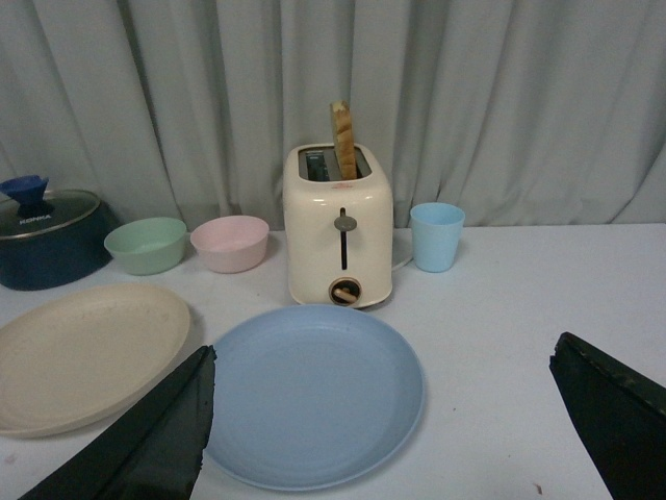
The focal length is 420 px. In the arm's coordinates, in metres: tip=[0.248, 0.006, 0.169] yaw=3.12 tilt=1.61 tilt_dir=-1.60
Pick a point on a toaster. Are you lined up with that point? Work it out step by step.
Toaster: at (338, 221)
Where the gripper would land, going straight down: below the image
Error right in the image ≈ -0.006 m
Error up in the image ≈ 0.334 m
Image right, in the arm's axes = (cos(yaw), sin(yaw)) = (cos(3.12), sin(3.12)) = (-1.000, 0.022)
Image up, in the arm's axes = (-sin(yaw), cos(yaw)) = (-0.022, -1.000)
Move = error right * image right + error up * image up = -0.006 * (-1.000, 0.022) + 0.334 * (-0.022, -1.000) = (-0.001, -0.334) m
Target = tip + move = (0.248, 0.006) + (-0.001, -0.334) = (0.247, -0.328) m
Length of the move = sqrt((-0.001)^2 + (-0.334)^2) = 0.334 m
Lined up (within 0.02 m)? 0.334 >= 0.02, so no
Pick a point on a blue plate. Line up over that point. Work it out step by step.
Blue plate: at (319, 388)
Where the gripper would land, going straight down: below the image
Error right in the image ≈ -0.029 m
Error up in the image ≈ 0.229 m
Image right, in the arm's axes = (cos(yaw), sin(yaw)) = (cos(3.12), sin(3.12)) = (-1.000, 0.022)
Image up, in the arm's axes = (-sin(yaw), cos(yaw)) = (-0.022, -1.000)
Move = error right * image right + error up * image up = -0.029 * (-1.000, 0.022) + 0.229 * (-0.022, -1.000) = (0.024, -0.230) m
Target = tip + move = (0.248, 0.006) + (0.024, -0.230) = (0.272, -0.224) m
Length of the move = sqrt(0.024^2 + (-0.230)^2) = 0.231 m
Lined up already (within 0.02 m)? 0.231 >= 0.02, so no
